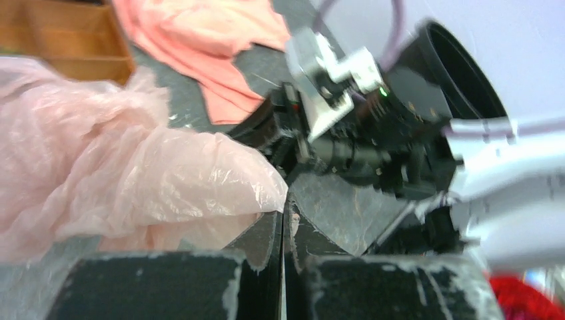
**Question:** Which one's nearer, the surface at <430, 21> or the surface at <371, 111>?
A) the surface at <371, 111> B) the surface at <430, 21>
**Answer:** A

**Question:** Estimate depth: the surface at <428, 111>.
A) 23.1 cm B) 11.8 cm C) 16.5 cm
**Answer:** A

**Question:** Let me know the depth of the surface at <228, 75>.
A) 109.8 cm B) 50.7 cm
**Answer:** B

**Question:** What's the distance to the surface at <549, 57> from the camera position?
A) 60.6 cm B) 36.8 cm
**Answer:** A

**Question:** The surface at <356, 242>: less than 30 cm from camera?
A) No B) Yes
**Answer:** A

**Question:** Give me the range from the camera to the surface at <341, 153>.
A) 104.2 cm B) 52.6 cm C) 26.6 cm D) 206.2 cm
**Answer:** C

